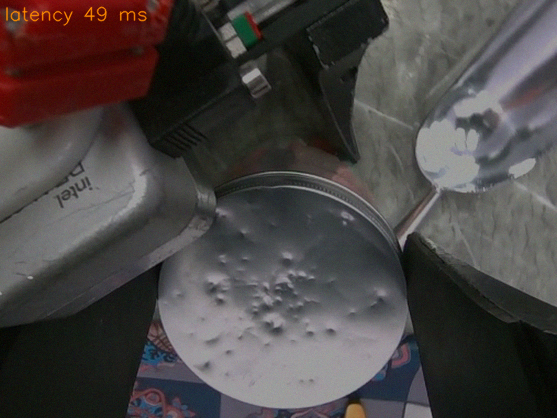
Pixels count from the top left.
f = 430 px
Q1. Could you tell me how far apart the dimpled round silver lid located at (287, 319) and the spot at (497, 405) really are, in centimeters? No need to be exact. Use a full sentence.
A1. Measured in 3D, the distance from the dimpled round silver lid located at (287, 319) to the spot at (497, 405) is 8 cm.

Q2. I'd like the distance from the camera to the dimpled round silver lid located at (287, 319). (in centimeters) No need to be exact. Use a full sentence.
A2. Relative to the camera, the dimpled round silver lid located at (287, 319) sits at a depth of 14 cm.

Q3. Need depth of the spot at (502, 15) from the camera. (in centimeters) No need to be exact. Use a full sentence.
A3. The depth at the spot at (502, 15) is 20 cm.

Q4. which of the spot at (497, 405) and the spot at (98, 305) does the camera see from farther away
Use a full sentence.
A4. Between the spot at (497, 405) and the spot at (98, 305), the greater distance from the camera belongs to the spot at (98, 305).

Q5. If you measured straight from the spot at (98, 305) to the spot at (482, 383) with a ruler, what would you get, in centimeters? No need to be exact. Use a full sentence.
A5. The distance separating the spot at (98, 305) and the spot at (482, 383) is roughly 8 cm.

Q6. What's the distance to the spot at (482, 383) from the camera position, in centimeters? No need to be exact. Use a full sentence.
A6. The depth at the spot at (482, 383) is 8 cm.

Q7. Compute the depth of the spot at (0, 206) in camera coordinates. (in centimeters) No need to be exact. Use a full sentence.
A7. Seen from the camera, the spot at (0, 206) lies at a depth of 6 cm.

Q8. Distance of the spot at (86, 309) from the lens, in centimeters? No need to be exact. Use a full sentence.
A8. Along the camera's viewing axis, the spot at (86, 309) is 10 cm out.

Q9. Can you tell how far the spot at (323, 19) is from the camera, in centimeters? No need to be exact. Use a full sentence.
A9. The spot at (323, 19) sits 11 cm from the camera.

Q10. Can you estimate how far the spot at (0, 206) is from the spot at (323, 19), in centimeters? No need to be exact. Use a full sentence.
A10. The distance of the spot at (323, 19) from the spot at (0, 206) is about 8 cm.

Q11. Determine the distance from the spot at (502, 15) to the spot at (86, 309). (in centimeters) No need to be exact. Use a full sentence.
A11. The distance separating the spot at (502, 15) and the spot at (86, 309) is roughly 22 cm.

